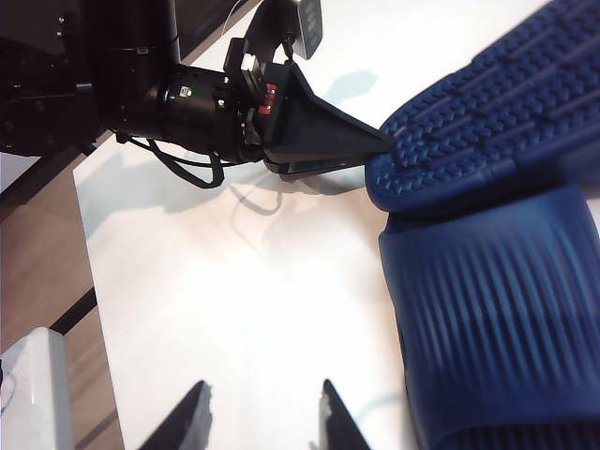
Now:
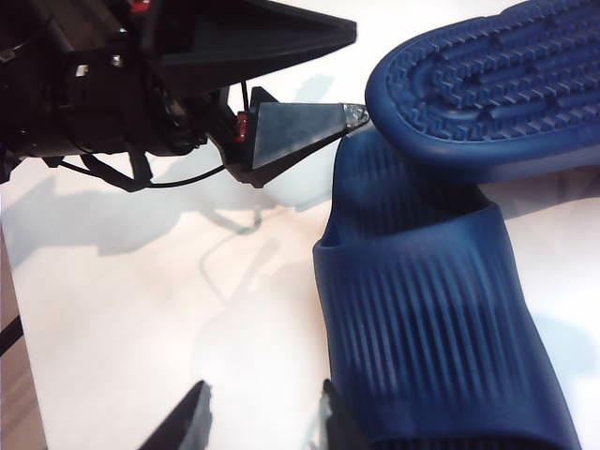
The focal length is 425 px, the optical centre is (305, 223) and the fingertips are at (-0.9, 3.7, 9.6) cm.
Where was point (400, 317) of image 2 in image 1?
[483, 301]
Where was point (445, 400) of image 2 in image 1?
[536, 385]
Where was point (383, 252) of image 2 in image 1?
[461, 235]
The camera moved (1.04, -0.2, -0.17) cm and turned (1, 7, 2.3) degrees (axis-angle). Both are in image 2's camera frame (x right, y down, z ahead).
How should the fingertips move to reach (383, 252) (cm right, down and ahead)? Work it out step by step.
In image 1: (461, 235)
Lens distortion: small
With the camera's turn undone = (461, 235) rotated by (-1, -7, -2.3) degrees = (405, 237)
Parallax in x = 405 - 383 = 22 px
Pixels from centre = 405 - 305 = 100 px
Depth = (focal length * move right - pixels from centre * move ahead) / parallax = (425 * 1.04 - 100 * (-0.17)) / 22 = (442 - (-17)) / 22 = 459 / 22 = 20.9 cm
Right of the camera = (x - centre x) * depth / focal length = (383 - 305) * 20.9 / 425 = 3.8 cm
Down from the camera = (y - centre y) * depth / focal length = (252 - 223) * 20.9 / 425 = 1.4 cm
From the fingertips = (right, down, depth) - fingertips = (3.8, 1.4, 20.9) - (-0.9, 3.7, 9.6) = (4.7, -2.3, 11.3) cm
Between the fingers? no
